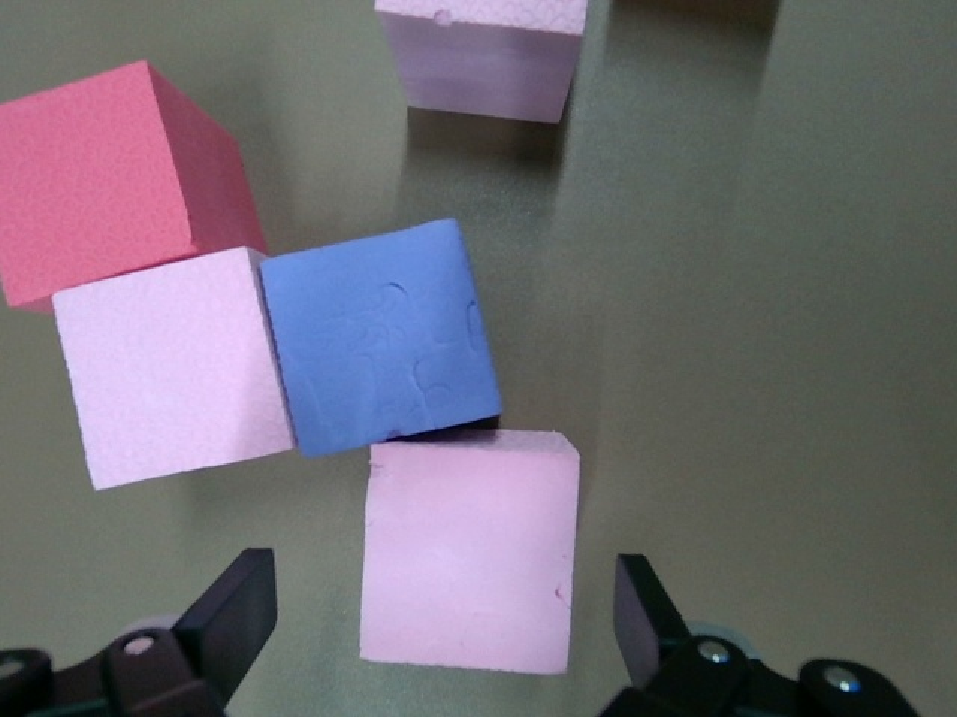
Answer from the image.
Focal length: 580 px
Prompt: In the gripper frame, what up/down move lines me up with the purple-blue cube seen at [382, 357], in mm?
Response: up 64 millimeters

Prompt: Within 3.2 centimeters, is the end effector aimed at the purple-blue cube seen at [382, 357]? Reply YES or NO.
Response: NO

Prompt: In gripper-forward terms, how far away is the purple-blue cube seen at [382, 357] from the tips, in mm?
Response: 9 millimeters

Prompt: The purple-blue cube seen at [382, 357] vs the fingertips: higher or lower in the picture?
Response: higher

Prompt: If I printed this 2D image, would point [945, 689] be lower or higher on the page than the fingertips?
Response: lower

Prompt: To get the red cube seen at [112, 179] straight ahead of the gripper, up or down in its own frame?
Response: up

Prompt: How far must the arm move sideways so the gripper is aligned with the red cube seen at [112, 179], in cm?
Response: left 9.9 centimeters

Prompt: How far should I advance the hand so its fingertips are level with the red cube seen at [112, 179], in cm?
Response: 1.6 centimeters

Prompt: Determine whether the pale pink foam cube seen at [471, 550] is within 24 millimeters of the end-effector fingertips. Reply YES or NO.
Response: YES

